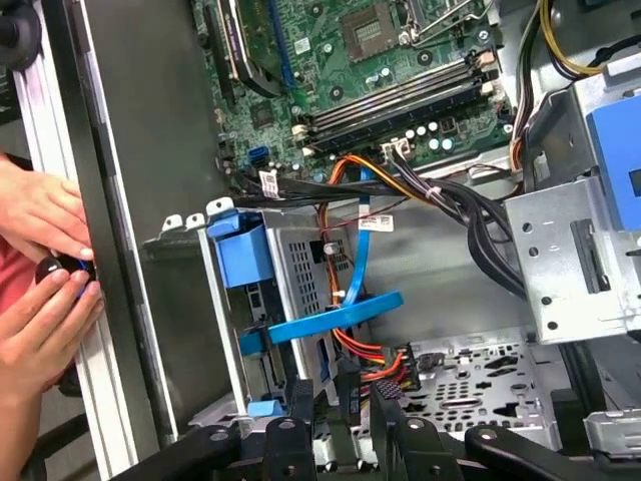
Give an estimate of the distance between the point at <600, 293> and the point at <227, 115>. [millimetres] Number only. 330
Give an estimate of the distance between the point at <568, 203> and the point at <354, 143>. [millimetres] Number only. 197
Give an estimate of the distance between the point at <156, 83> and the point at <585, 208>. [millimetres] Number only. 296
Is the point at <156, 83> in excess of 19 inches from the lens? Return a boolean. false
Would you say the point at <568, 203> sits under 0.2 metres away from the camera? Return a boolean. true
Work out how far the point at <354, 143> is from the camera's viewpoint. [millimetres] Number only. 325
